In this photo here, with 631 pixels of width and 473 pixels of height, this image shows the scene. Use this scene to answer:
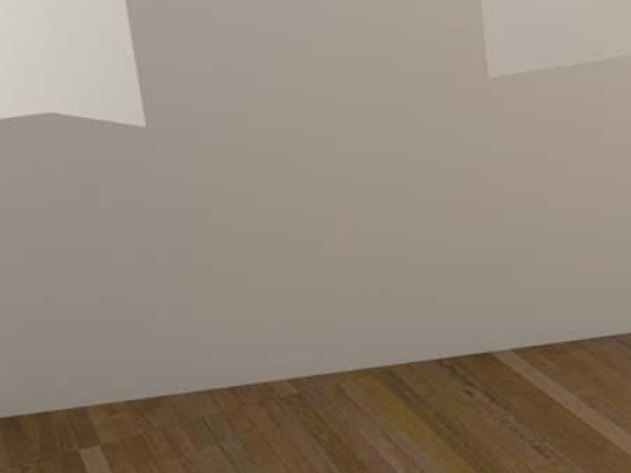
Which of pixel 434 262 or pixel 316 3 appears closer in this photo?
pixel 316 3

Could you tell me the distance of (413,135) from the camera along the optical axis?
351 centimetres

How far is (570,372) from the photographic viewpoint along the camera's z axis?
3.56 m

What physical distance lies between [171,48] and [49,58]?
334mm

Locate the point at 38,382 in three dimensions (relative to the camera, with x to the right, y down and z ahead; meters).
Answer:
(-0.81, 0.42, 3.63)

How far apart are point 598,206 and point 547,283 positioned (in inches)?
10.5

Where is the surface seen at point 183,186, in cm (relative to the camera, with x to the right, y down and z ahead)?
(-37, -14, 349)

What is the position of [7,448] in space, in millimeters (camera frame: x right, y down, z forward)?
(-852, 584, 3460)

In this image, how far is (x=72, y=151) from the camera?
135 inches

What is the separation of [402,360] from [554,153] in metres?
0.75

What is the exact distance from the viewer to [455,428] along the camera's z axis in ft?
10.9

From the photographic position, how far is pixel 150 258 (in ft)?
11.6

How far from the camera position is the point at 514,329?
3.72 meters

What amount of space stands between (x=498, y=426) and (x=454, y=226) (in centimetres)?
60

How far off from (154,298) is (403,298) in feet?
2.37

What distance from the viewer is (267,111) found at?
344 centimetres

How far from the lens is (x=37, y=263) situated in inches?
138

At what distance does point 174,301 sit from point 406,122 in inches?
33.1

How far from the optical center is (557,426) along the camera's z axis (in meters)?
3.28
